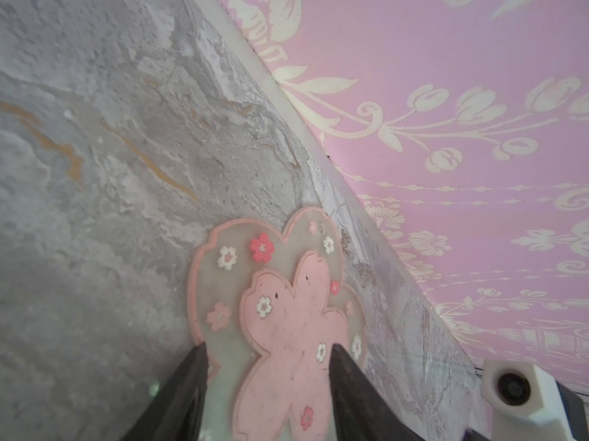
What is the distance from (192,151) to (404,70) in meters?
0.135

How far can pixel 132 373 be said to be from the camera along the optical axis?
0.077 metres

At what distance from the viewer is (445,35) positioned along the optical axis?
0.139m

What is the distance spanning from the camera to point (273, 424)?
0.120m

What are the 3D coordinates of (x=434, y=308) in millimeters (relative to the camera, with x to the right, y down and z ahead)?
(231, 138, 445)

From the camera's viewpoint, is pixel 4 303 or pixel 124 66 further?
pixel 124 66

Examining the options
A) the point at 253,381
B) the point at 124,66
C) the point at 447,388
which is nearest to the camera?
the point at 124,66

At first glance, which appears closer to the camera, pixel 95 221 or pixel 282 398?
pixel 95 221

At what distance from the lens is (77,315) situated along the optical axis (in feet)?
0.220

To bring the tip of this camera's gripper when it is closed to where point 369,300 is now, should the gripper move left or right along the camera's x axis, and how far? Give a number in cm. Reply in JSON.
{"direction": "right", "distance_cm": 7.2}

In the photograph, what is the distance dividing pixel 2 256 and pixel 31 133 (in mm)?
33

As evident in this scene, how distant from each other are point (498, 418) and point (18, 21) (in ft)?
1.016

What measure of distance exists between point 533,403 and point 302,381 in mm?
152

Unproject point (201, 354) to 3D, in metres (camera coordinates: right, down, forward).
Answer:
(-0.034, 0.045, 0.087)

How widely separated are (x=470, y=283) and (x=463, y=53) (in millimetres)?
285

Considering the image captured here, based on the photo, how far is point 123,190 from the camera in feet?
0.263

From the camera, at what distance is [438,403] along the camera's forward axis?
33.8cm

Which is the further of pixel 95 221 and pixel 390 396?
pixel 390 396

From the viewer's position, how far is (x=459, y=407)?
42.7cm

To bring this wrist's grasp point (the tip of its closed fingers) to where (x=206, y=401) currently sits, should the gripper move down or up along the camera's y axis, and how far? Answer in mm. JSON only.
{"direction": "down", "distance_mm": 18}

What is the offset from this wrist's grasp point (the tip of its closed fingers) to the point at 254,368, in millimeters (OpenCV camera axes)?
(-9, 16, 19)

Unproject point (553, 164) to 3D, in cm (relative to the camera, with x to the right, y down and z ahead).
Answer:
(17.1, -3.5, 18.5)

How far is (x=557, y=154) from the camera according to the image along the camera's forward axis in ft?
0.586

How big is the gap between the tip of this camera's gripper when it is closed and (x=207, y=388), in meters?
0.028

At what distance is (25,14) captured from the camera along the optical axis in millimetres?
64

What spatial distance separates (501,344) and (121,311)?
0.614 metres

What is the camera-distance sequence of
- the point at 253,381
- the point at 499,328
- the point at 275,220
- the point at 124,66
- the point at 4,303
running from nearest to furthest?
the point at 4,303 < the point at 124,66 < the point at 253,381 < the point at 275,220 < the point at 499,328
